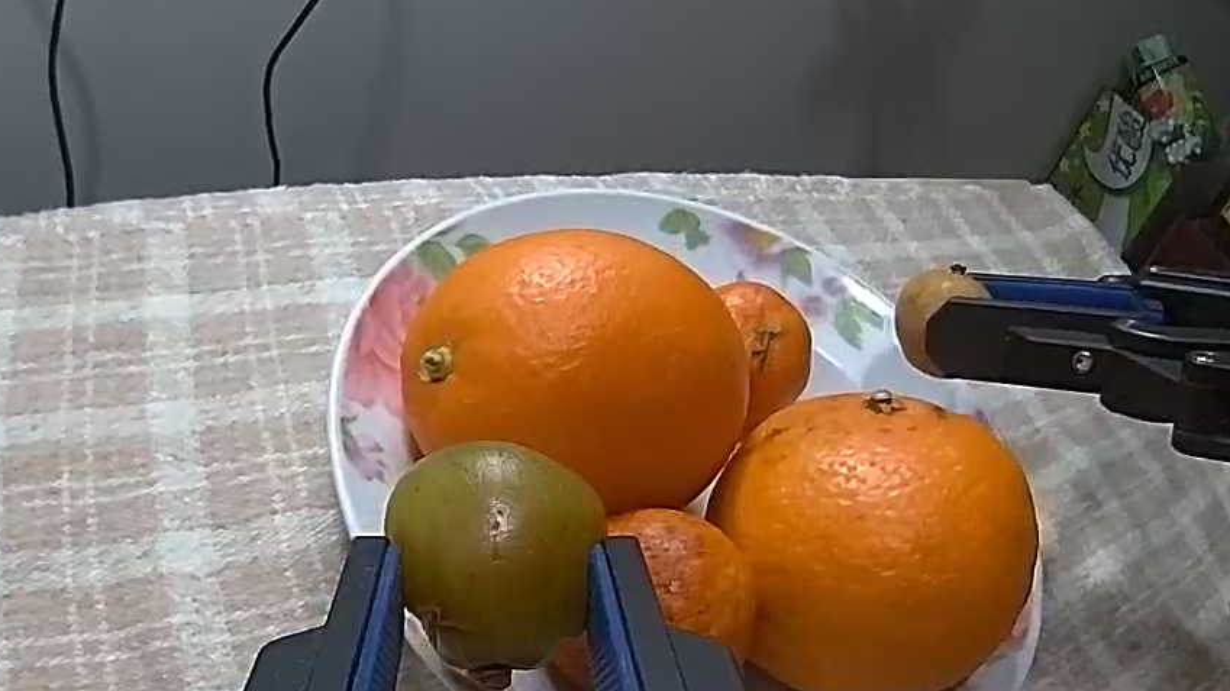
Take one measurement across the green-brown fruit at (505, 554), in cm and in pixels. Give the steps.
True size ≈ 3.2 cm
Opposite edges: (436, 454), (563, 639)
Apparent size = √((563 - 436)² + (639 - 454)²) = 224 px
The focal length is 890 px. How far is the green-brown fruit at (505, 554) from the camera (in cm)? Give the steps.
Distance from the camera = focal length · true size / apparent size = 890 · 3.2 / 224 = 12.7 cm
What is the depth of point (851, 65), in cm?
57.8
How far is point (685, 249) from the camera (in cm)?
25.6
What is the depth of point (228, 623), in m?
0.17
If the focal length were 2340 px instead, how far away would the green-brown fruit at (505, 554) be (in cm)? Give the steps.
Distance from the camera = focal length · true size / apparent size = 2340 · 3.2 / 224 = 33.4 cm
